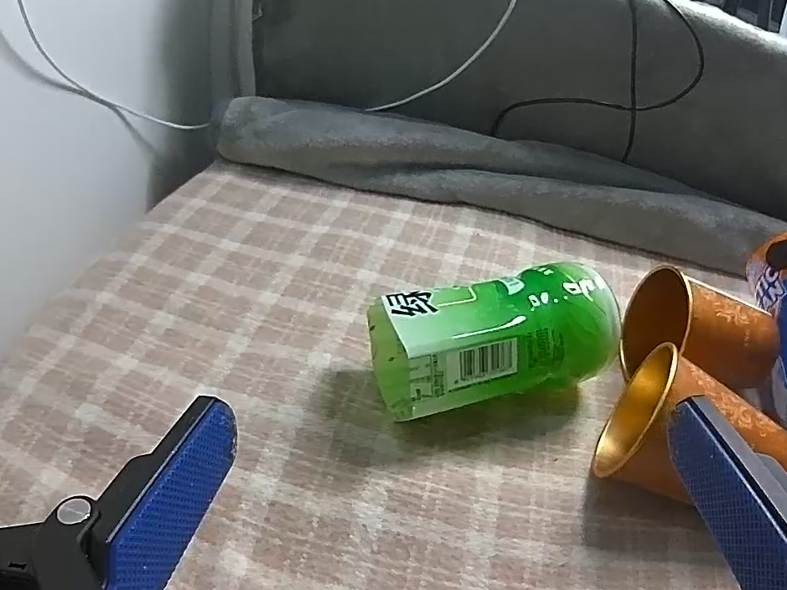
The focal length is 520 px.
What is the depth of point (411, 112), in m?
0.429
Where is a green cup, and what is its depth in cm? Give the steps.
Location: (494, 339)
Opposite edges: (484, 280), (506, 395)
Apparent size = √((506 − 484)² + (395 − 280)²) = 117 px
True size ≈ 5.5 cm
Depth = focal length × true size ÷ apparent size = 520 × 5.5 ÷ 117 = 24.4 cm
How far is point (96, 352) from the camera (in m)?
0.229
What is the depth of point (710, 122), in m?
0.383
